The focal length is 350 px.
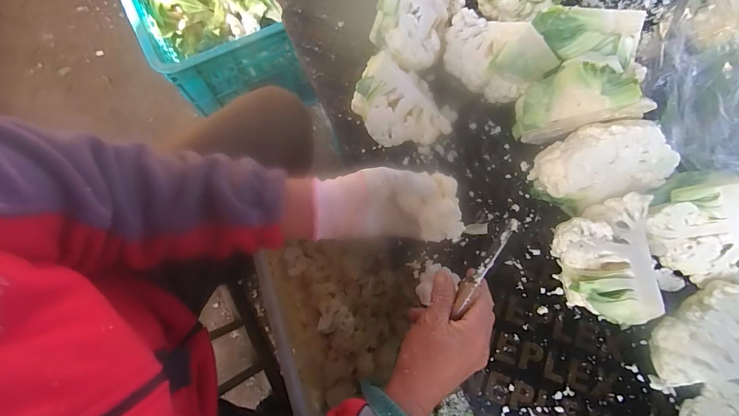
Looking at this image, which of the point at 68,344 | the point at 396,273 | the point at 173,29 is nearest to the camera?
the point at 68,344

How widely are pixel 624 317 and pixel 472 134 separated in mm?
276

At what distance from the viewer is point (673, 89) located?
0.43 meters

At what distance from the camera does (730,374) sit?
34.6 cm

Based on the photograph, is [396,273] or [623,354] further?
[396,273]

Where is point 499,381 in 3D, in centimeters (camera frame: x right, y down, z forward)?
(15.6, 20.9, 41.8)

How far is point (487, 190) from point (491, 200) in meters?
0.01

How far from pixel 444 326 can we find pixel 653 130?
1.025 feet

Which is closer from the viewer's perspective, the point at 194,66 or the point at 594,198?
the point at 594,198

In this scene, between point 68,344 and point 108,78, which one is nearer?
point 68,344

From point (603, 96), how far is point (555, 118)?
0.05m

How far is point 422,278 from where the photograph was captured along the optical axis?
42.3cm

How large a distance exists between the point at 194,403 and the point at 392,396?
0.600ft

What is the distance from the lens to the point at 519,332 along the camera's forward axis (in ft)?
1.41

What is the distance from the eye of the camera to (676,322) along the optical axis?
368 mm

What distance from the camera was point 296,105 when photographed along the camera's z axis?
1.588 ft

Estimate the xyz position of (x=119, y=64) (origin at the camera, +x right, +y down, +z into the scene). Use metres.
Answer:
(-0.665, -0.382, 0.924)

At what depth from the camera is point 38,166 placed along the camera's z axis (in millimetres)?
228

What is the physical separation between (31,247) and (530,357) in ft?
1.58

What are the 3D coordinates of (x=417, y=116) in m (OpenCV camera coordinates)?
(0.061, -0.117, 0.442)

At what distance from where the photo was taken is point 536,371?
420 mm

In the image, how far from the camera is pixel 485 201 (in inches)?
18.23

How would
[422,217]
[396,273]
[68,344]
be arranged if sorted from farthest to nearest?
1. [396,273]
2. [422,217]
3. [68,344]
